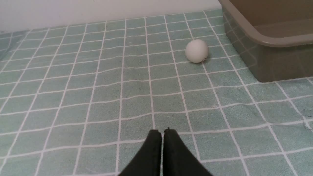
1. Before I pick it up, is the table tennis ball @ x=197, y=51 wider than 9 cm?
no
2. How far away does the table tennis ball @ x=197, y=51 sit from the point where this was shot in centimetres? Round it.
37
